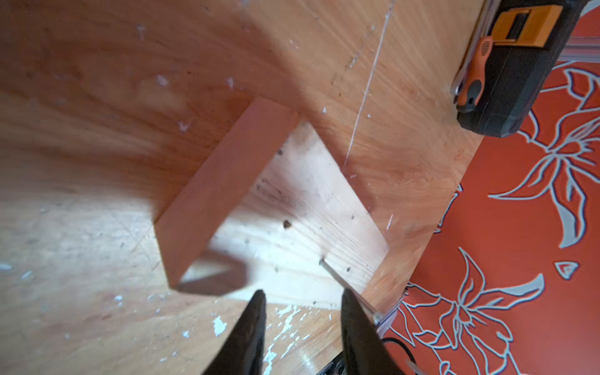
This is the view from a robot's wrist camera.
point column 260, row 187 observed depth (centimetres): 8.3
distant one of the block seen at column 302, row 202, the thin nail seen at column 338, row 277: thin nail
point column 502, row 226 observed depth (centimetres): 58.3
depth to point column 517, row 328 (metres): 0.551
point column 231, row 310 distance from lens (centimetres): 16.3
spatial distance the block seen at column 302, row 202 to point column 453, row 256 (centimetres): 75.3
